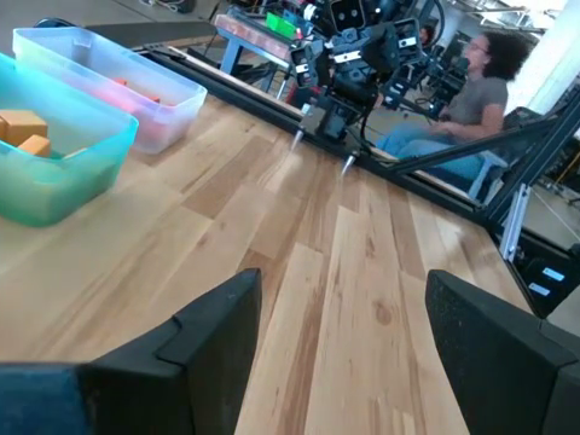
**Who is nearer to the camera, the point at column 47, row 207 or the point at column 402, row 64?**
point at column 47, row 207

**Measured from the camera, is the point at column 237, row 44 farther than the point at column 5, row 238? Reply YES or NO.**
YES.

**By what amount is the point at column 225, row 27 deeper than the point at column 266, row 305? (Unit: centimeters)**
139.6

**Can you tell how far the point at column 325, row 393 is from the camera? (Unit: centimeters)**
27.9

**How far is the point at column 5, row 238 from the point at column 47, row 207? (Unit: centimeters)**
3.4

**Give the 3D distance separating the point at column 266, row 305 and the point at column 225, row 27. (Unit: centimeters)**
168.3

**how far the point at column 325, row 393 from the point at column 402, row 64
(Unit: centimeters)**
46.3

